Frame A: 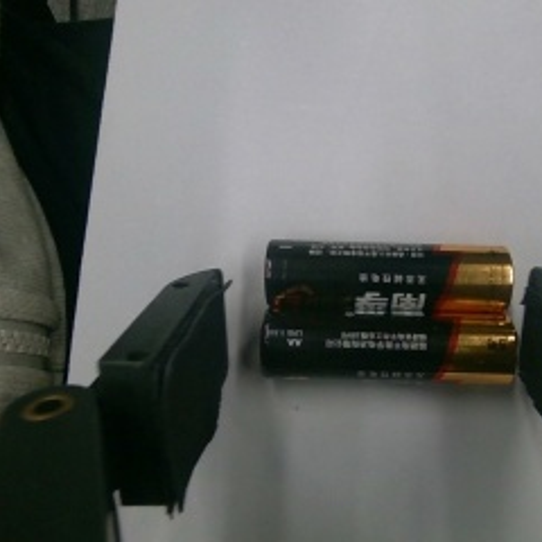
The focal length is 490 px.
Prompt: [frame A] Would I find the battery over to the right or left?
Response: Right

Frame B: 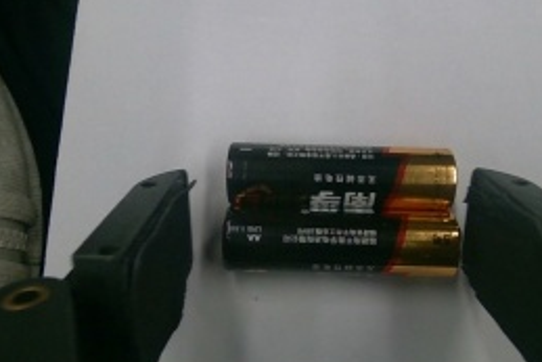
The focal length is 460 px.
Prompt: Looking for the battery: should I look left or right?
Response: Right

